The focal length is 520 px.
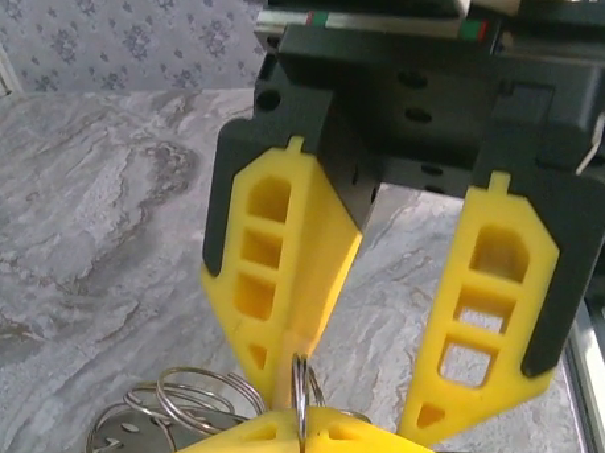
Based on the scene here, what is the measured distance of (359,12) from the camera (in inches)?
4.83

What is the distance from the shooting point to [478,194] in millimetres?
103

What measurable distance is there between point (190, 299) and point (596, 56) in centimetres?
29.7

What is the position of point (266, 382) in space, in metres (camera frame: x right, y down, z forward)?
(-0.009, 0.037, 0.122)

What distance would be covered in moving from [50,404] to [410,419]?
0.261 metres

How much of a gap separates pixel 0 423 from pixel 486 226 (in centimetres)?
30.4

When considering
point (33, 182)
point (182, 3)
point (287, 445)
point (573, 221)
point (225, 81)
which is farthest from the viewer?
point (225, 81)

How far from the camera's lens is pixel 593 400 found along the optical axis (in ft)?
0.881

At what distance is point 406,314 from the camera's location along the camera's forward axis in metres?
0.327

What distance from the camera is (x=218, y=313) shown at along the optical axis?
0.126 meters

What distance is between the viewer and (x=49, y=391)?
30.4cm

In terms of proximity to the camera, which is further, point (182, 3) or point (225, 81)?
point (225, 81)

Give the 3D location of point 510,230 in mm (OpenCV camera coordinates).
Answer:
(40, 1, 101)

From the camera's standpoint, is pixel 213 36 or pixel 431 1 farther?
pixel 213 36

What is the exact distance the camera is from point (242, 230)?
4.83 inches

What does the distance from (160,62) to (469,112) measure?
68.9cm

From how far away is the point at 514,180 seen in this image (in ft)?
0.331

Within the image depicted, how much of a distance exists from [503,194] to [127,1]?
707 millimetres

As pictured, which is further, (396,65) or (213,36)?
(213,36)

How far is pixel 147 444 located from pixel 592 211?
24.2 centimetres

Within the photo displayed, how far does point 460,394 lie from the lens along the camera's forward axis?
0.105 m

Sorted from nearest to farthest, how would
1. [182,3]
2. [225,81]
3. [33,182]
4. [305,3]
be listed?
[305,3] < [33,182] < [182,3] < [225,81]

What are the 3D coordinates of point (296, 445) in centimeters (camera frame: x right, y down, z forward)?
(-0.1, 3.2, 7.4)
